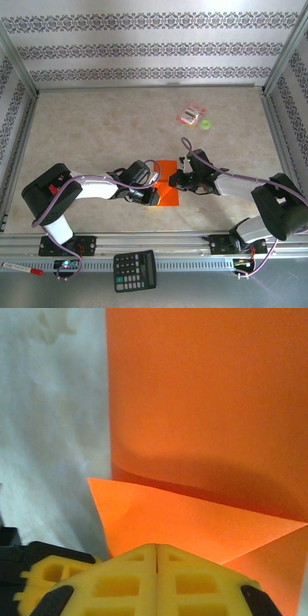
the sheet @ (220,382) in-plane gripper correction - Right: 0.023 m, up: 0.056 m.
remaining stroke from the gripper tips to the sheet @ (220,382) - 0.026 m.
